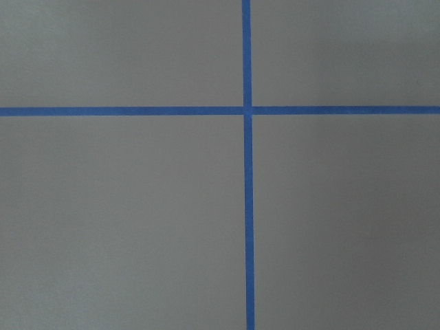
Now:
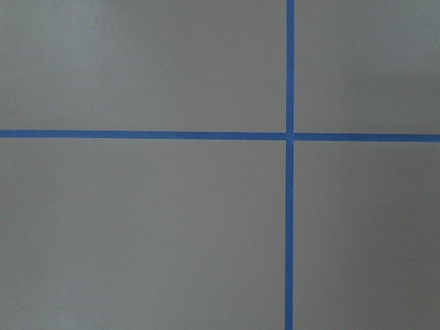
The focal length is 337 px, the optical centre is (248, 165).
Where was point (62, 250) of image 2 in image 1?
out of view
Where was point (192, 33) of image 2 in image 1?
out of view
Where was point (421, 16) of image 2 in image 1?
out of view
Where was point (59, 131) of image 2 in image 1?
out of view
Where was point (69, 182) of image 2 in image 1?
out of view
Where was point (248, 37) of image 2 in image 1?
out of view
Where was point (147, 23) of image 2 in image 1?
out of view
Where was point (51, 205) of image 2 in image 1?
out of view
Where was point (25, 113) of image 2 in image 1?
out of view
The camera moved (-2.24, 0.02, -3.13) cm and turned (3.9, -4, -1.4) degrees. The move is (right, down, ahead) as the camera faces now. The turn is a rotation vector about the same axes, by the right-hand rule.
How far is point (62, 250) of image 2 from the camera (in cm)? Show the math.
Match in image 1: out of view, so can't triangulate
Depth by eye: about 39.2 cm
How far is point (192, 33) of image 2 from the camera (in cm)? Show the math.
Match in image 1: out of view, so can't triangulate
Depth by eye: about 39.9 cm
